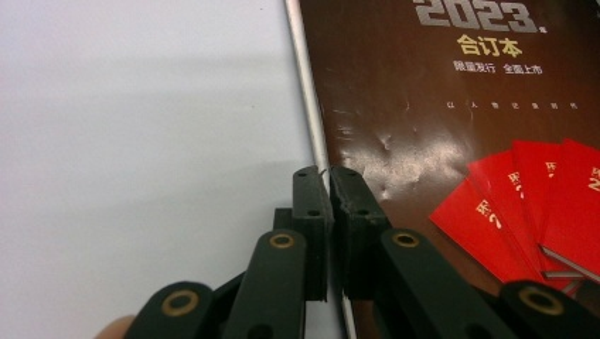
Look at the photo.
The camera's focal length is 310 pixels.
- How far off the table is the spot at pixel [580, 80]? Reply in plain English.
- Its height is 0.0cm.
